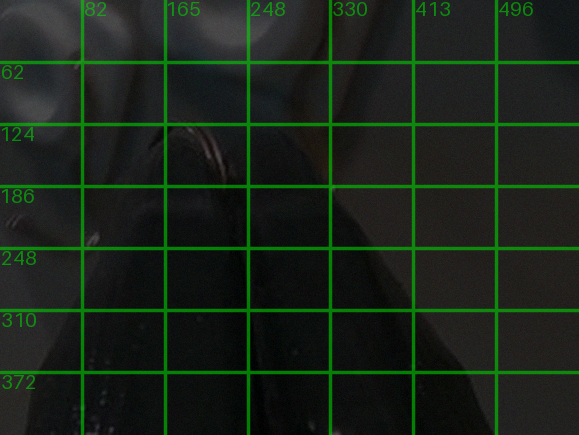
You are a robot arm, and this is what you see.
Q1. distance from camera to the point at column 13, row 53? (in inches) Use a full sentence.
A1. The point at column 13, row 53 lies at roughly 6.9 inches from the camera.

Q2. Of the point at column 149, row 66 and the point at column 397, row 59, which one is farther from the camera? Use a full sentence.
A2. Comparing the point at column 397, row 59 with the point at column 149, row 66, the object at greater depth is the point at column 149, row 66.

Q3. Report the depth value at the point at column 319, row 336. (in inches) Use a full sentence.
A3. From the lens, the point at column 319, row 336 is about 2.6 inches away.

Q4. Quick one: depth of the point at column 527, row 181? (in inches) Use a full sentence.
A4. The depth of the point at column 527, row 181 is 4.6 inches.

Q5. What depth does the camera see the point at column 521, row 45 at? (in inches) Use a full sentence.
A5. From where the picture was taken, the point at column 521, row 45 is about 4.4 inches away.

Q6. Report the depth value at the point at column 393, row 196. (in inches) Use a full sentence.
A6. From the lens, the point at column 393, row 196 is about 5.2 inches away.

